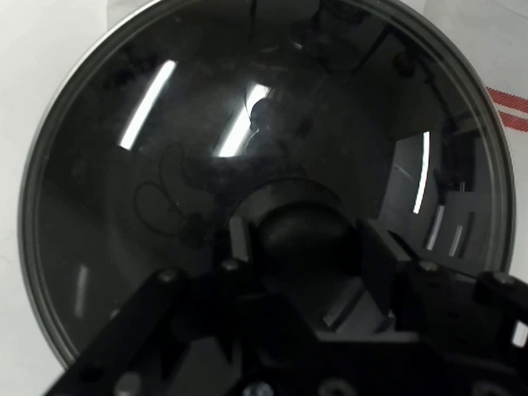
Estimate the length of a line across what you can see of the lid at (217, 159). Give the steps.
True size ≈ 24.4 cm
Endpoints: (21, 202), (489, 101)
Apparent size = √((489 - 21)² + (202 - 101)²) = 479 px
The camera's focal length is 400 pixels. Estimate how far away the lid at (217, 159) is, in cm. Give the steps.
Depth = focal length · true size / apparent size = 400 · 24.4 / 479 = 20.4 cm
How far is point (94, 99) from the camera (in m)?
0.213
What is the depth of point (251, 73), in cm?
21.9
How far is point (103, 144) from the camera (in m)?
0.223
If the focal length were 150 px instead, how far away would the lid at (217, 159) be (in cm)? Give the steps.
Depth = focal length · true size / apparent size = 150 · 24.4 / 479 = 7.6 cm
